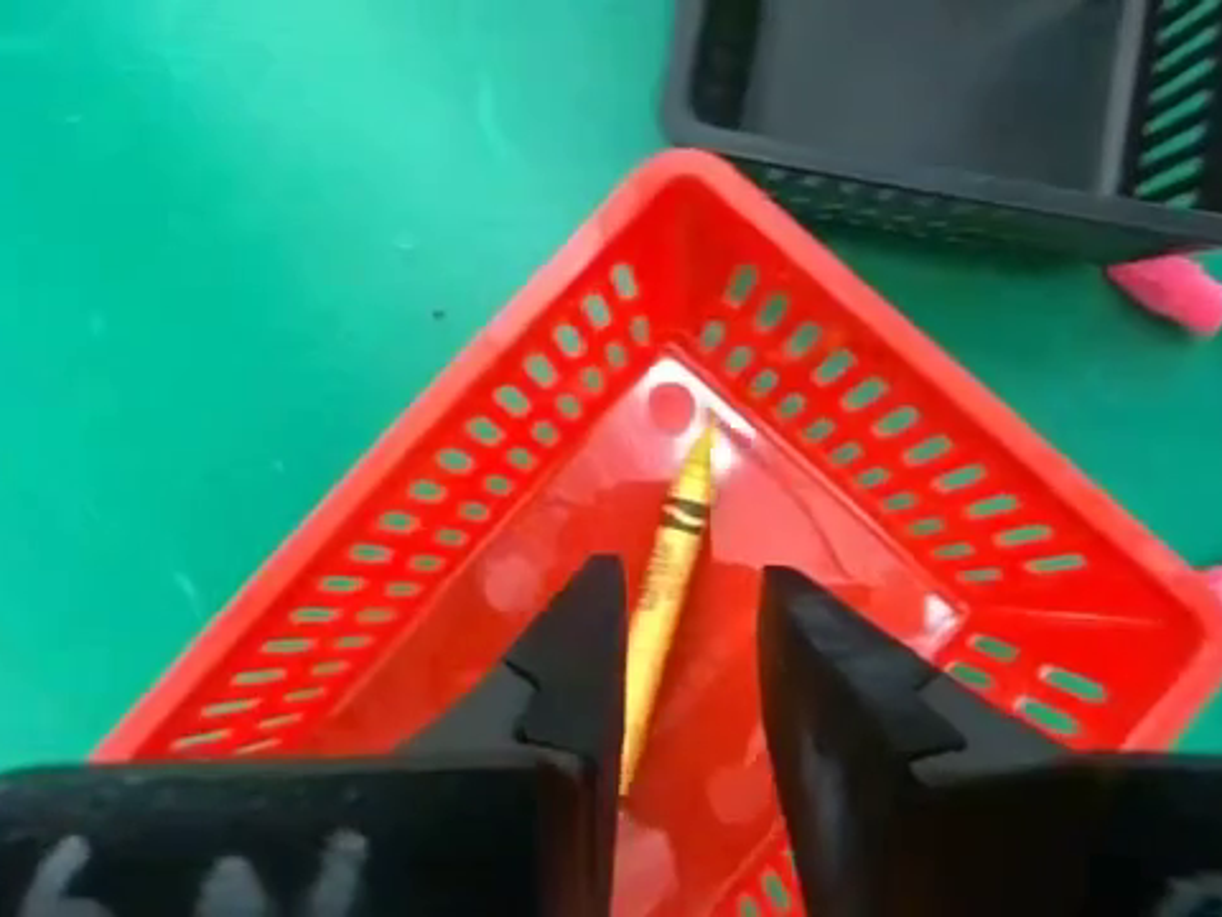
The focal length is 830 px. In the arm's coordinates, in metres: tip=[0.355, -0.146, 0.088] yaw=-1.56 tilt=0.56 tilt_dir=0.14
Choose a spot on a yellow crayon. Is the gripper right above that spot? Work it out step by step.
Yellow crayon: at (686, 510)
Where the gripper would land: (688, 611)
Offset right in the image ≈ 0.000 m
Offset up in the image ≈ 0.020 m
Image right, in the arm's axes = (cos(yaw), sin(yaw)) = (cos(-1.56), sin(-1.56)) = (0.011, -1.000)
Image up, in the arm's axes = (-sin(yaw), cos(yaw)) = (1.000, 0.011)
Move = offset right · image right + offset up · image up = 0.000 · (0.011, -1.000) + 0.020 · (1.000, 0.011) = (0.020, 0.000) m
Target = tip + move = (0.355, -0.146) + (0.020, 0.000) = (0.375, -0.146) m
Length of the move = √(0.020² + 0.000²) = 0.02000 m
Lined up (within 0.02 m)? 0.02000 ≥ 0.02, so no
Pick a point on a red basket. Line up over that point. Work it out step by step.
Red basket: at (894, 487)
Where the gripper would land: (688, 611)
Offset right in the image ≈ 0.039 m
Offset up in the image ≈ 0.023 m
Image right, in the arm's axes = (cos(yaw), sin(yaw)) = (cos(-1.56), sin(-1.56)) = (0.011, -1.000)
Image up, in the arm's axes = (-sin(yaw), cos(yaw)) = (1.000, 0.011)
Move = offset right · image right + offset up · image up = 0.039 · (0.011, -1.000) + 0.023 · (1.000, 0.011) = (0.023, -0.039) m
Target = tip + move = (0.355, -0.146) + (0.023, -0.039) = (0.378, -0.185) m
Length of the move = √(0.023² + (-0.039)²) = 0.045 m
Already lined up (within 0.02 m)? 0.045 ≥ 0.02, so no
